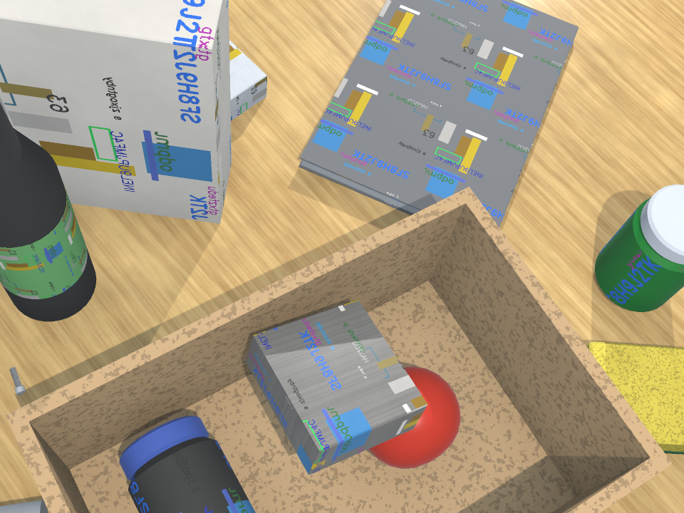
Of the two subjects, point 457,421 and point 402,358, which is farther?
point 402,358

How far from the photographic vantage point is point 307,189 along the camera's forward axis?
0.66m

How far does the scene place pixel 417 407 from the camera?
48.8cm

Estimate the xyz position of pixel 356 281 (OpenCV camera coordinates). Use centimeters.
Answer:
(0.9, 1.6, 54.0)

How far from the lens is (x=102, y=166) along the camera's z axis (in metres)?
0.58

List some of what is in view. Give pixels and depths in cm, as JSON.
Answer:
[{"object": "box", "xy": [334, 385], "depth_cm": 48.4}, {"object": "bolt", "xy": [17, 382], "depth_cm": 56.4}]

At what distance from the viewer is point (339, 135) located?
2.190ft

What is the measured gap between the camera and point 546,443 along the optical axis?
0.57 meters

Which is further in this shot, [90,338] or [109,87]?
[90,338]

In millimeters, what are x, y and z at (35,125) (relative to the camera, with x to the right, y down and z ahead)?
(-196, -84, 541)

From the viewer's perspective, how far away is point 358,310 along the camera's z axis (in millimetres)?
524

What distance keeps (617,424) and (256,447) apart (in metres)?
0.23

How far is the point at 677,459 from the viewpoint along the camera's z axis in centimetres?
59.4

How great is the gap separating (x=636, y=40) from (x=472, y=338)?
34.5 centimetres

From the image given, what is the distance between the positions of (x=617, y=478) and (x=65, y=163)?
406 millimetres

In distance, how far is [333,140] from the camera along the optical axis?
2.181 feet

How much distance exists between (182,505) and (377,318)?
0.657ft
